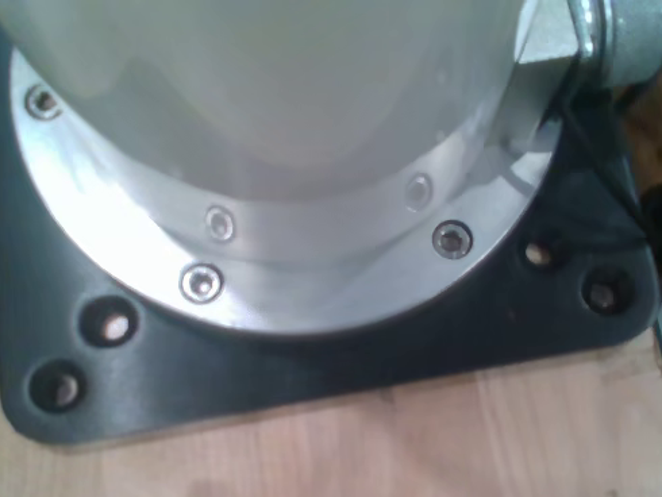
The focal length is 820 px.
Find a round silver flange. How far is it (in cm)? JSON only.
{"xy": [331, 264], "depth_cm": 17.3}
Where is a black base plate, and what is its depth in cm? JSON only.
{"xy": [181, 372], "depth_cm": 17.9}
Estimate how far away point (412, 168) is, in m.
0.152
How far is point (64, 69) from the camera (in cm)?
11.4
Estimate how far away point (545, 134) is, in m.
0.180
